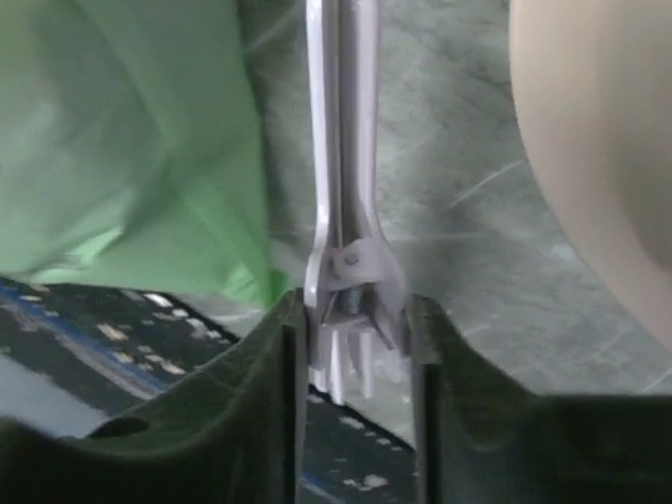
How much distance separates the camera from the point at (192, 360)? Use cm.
31.3 cm
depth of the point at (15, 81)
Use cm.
13.7 cm
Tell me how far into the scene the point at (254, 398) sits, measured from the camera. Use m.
0.099 m
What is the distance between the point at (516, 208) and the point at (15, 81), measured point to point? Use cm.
13.9 cm
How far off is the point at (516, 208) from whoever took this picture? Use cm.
19.8 cm
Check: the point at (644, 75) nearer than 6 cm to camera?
no
